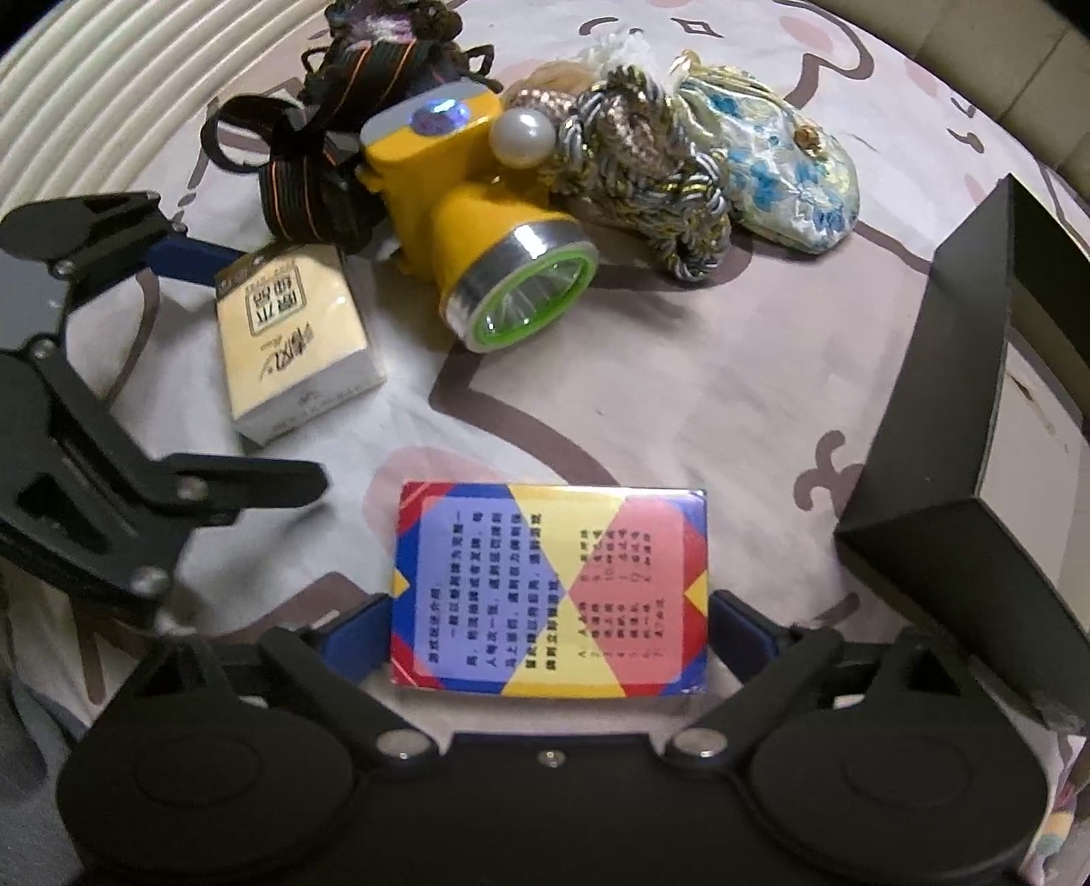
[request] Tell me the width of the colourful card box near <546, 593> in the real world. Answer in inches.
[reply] 2.1 inches
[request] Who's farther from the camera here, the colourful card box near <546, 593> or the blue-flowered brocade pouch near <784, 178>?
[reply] the blue-flowered brocade pouch
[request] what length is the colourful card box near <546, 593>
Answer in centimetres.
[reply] 8.1 centimetres
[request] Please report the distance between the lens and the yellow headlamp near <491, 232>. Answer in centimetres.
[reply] 12.4 centimetres
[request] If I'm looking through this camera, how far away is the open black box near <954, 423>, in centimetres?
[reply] 10.9 centimetres
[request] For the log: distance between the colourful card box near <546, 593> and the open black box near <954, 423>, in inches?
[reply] 4.8 inches
